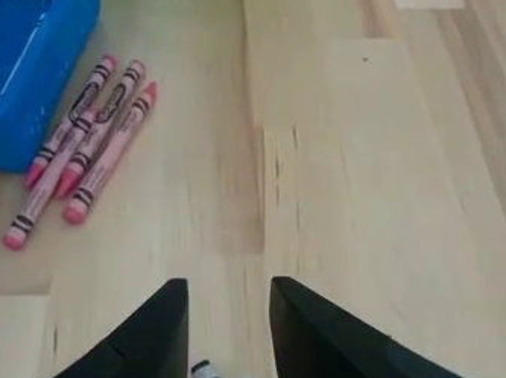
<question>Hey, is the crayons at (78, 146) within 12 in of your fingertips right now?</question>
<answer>Yes.</answer>
